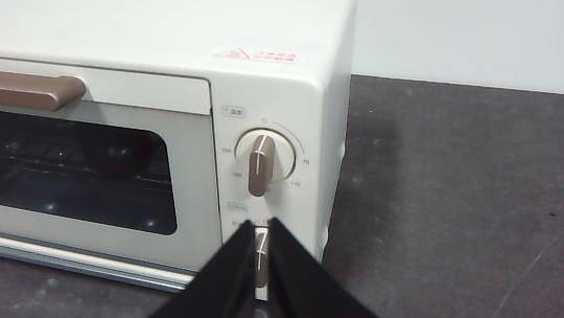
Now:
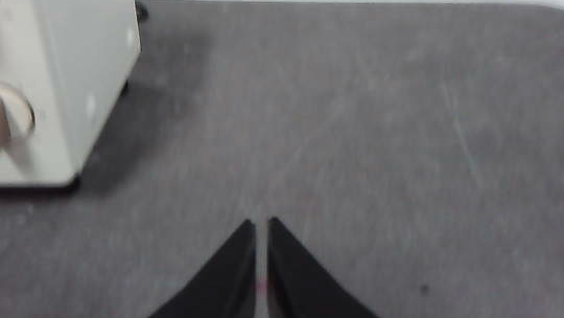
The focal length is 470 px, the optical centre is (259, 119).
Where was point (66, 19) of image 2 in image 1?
[327, 173]
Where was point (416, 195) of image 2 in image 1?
out of view
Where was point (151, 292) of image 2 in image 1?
out of view
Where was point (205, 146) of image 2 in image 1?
[409, 270]
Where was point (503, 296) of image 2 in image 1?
out of view
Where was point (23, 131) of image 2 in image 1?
hidden
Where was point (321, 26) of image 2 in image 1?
[514, 126]
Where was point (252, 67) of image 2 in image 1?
[445, 173]
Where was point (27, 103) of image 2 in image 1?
hidden
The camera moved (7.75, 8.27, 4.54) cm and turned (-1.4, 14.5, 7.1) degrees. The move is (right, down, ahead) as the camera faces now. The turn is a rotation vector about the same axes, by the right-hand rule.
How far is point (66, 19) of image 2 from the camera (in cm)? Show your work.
Same point in image 1: (327, 173)
Lens distortion: small
Corrected for the turn = (327, 173) rotated by (1.4, -14.5, -7.1) degrees = (213, 160)
Shift in x = 213 - 66 = 147 px
Pixels from centre = 213 - 259 = -46 px
Depth = (focal length · move right - pixels from centre · move ahead) / shift = (470 · 7.75 - (-46) · 4.54) / 147 = (3642.5 - (-208.84)) / 147 = 3851.34 / 147 = 26.2 cm
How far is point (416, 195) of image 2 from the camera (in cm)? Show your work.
Same point in image 1: out of view, so can't triangulate
Estimated depth ≈ 32.0 cm
